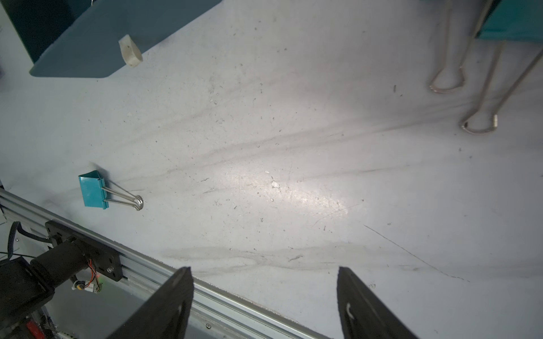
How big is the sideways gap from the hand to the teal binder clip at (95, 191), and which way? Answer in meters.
left 0.260
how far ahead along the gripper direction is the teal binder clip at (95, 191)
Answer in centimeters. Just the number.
17.9
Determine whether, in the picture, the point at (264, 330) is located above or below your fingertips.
below
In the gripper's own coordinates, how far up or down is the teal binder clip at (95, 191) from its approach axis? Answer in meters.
down 0.068
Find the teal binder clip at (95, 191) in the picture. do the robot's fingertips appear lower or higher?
lower
